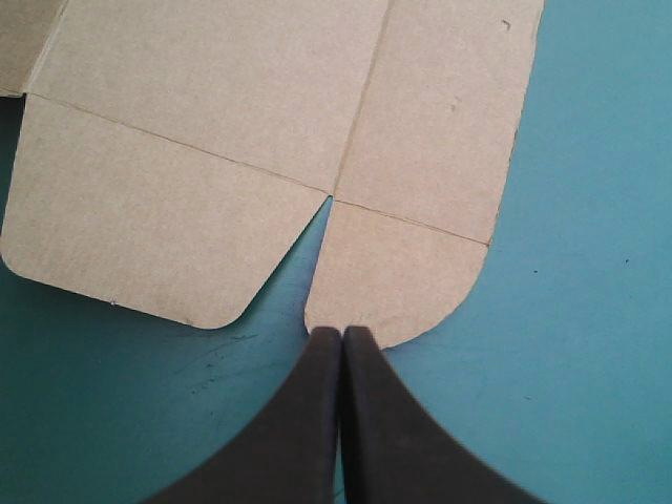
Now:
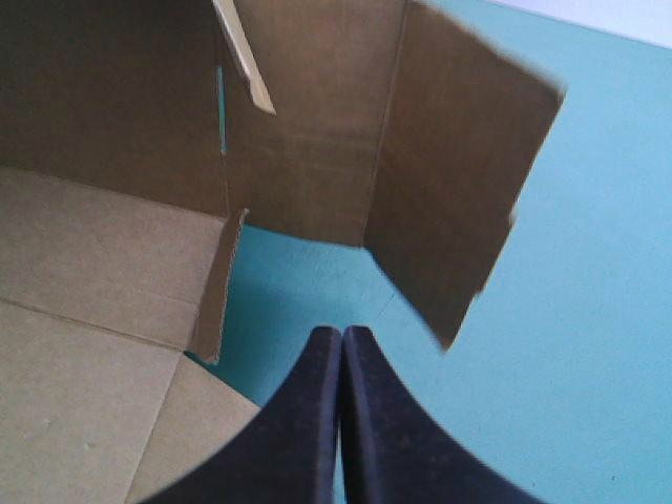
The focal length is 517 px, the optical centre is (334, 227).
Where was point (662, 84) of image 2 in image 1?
out of view
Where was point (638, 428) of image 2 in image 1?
[657, 211]
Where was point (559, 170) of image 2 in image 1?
out of view
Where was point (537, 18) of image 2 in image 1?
out of view
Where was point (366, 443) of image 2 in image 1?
on the gripper
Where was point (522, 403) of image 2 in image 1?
[522, 190]
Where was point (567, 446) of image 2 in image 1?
[572, 234]
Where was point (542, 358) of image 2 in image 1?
[549, 137]
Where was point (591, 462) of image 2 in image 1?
[599, 250]
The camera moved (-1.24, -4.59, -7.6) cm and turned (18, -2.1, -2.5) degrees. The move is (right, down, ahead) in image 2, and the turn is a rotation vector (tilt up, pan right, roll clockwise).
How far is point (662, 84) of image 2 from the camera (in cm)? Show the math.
Same point in image 1: out of view, so can't triangulate
Depth by eye ≈ 56.6 cm
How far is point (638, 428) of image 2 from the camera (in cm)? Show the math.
Same point in image 1: (657, 211)
Lens distortion: small
Corrected for the turn = (657, 211) rotated by (-18, 2.1, 2.5) degrees = (697, 395)
Shift in x = 697 - 638 = 59 px
Pixels from centre = 697 - 334 = 363 px
Depth = (focal length × move right - pixels from centre × move ahead) / shift = (517 × (-1.24) - 363 × (-7.6)) / 59 = (-641.08 - (-2758.8)) / 59 = 2117.72 / 59 = 35.9 cm
